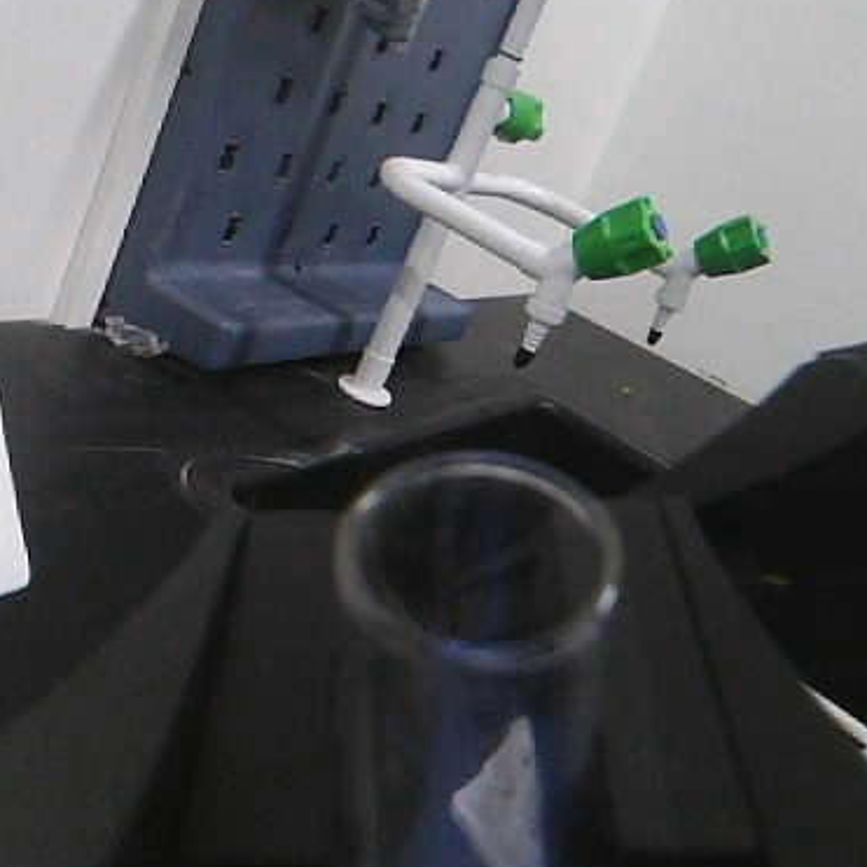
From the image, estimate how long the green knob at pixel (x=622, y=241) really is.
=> Looks like 5.6 cm.
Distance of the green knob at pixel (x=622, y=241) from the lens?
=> 65.9 cm.
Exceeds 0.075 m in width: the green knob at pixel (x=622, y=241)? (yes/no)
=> no
